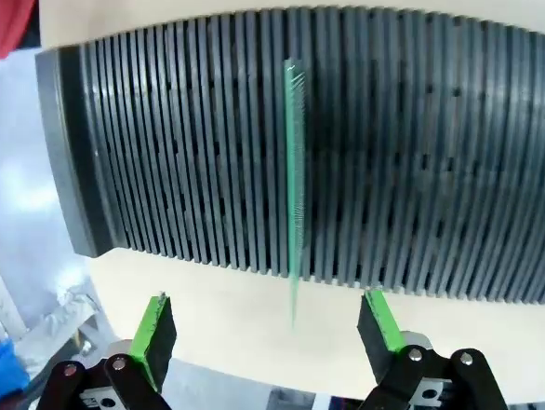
What's the range from the camera to the black rack seen at x=157, y=144 (cm)? Tell me briefly.
Roughly 22 centimetres.
The spot at x=168, y=260 farther than the spot at x=361, y=237 by (cm)? Answer in a sentence.
It's 8 centimetres deeper.
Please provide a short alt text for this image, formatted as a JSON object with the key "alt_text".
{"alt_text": "A thin, green-edged transparent panel standing in a dark slotted rack, viewed from above two gripper fingers"}
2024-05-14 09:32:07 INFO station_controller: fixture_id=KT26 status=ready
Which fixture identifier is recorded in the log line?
The recorded fixture identifier is KT26.
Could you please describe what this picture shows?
The picture shows a dark slotted rack on a pale surface holding a thin, transparent panel with a green edge, with two black and green gripper fingers at the bottom of the view.
I need to know which is nearer the camera, the spot at x=179, y=275 or the spot at x=177, y=166. Answer in a sentence.
The nearer one is the spot at x=177, y=166.
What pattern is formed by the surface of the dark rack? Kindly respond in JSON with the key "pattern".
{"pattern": "parallel ridges separated by narrow slots"}
